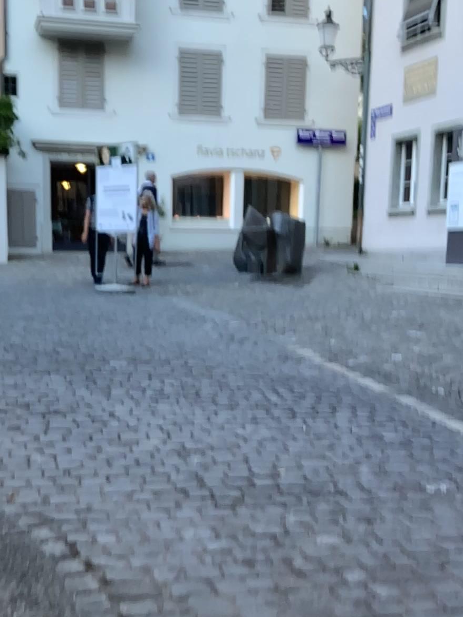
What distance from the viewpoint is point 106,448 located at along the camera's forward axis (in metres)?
4.47

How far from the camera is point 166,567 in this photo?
9.98ft

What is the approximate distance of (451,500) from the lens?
161 inches

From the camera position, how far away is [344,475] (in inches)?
170

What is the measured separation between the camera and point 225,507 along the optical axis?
3.75m

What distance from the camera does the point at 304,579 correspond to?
9.95 feet

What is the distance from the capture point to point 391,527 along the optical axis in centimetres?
364
